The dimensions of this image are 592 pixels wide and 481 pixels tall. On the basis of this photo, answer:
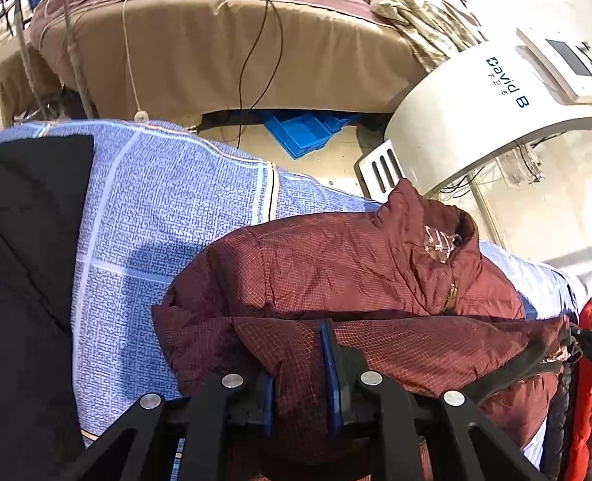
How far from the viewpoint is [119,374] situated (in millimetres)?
163

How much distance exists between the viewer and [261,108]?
3.041 feet

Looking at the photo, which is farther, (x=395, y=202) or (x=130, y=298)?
(x=395, y=202)

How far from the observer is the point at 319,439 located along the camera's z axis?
80mm

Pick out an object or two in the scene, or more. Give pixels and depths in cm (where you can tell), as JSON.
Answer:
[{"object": "brown massage bed", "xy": [222, 48], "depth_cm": 63.7}, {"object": "blue checked sheet", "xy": [160, 208], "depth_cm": 21.3}, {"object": "white machine", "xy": [492, 106], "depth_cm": 56.0}, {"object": "black garment", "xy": [5, 292]}, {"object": "maroon quilted jacket", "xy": [346, 270], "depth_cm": 22.0}]

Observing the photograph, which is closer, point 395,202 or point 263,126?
point 395,202

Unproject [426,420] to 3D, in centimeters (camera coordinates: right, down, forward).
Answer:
(4.0, 5.4, 6.3)

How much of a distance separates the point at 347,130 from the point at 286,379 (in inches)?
54.53

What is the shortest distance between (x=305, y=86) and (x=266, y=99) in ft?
0.489

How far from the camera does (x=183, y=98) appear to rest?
2.515 ft

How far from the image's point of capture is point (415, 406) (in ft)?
0.225

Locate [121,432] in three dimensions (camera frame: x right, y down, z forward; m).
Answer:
(-0.048, 0.051, 0.048)

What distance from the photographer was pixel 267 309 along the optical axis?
17.8cm

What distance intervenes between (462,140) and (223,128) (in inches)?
36.06

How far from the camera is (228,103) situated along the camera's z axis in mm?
859

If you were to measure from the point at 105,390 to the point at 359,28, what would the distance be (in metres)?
1.009

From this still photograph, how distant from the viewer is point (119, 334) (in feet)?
0.567

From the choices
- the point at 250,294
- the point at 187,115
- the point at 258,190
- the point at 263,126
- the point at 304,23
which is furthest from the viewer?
the point at 263,126
